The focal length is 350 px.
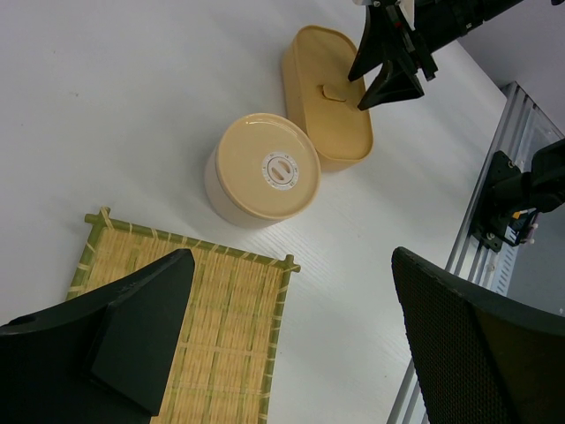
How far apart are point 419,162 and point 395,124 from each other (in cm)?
7.2

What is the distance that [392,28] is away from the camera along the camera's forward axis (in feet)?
1.11

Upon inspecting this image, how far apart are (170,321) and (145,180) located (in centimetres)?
27.4

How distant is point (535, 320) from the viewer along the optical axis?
72mm

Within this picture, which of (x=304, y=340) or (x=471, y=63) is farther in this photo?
(x=471, y=63)

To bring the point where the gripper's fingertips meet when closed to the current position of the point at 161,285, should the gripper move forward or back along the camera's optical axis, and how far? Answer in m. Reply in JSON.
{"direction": "back", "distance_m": 0.032}

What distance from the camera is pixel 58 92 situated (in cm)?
34.8

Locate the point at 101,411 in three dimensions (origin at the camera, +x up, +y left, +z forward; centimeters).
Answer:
(-4.8, 4.5, 8.2)

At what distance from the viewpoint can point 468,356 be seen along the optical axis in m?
0.09

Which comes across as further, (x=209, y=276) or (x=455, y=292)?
(x=209, y=276)

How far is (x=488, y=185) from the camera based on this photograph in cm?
61.2

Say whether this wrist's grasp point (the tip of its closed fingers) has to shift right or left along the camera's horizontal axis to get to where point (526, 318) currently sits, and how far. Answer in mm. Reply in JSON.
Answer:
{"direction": "right", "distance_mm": 51}

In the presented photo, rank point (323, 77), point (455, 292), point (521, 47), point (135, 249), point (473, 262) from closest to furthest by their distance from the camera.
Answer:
point (455, 292), point (135, 249), point (323, 77), point (473, 262), point (521, 47)

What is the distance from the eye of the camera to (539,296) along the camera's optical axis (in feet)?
2.04

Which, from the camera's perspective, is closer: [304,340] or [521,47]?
[304,340]

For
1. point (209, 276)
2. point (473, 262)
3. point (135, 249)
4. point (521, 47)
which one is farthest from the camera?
point (521, 47)

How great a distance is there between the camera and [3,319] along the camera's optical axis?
289 millimetres

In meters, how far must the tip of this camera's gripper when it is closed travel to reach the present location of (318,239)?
0.30

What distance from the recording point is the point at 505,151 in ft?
2.22

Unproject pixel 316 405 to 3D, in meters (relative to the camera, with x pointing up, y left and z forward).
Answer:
(-0.221, -0.034, 0.393)

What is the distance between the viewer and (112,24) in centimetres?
38.8

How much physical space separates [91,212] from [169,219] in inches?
2.90

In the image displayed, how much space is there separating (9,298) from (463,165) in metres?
0.66

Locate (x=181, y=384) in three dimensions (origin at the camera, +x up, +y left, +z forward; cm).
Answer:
(-16.7, 10.3, 33.3)

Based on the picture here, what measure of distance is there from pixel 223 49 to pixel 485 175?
0.50 m

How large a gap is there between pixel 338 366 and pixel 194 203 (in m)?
0.26

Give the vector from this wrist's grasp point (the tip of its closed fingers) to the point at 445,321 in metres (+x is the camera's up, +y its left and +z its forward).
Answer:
(-0.012, -0.044, -0.052)
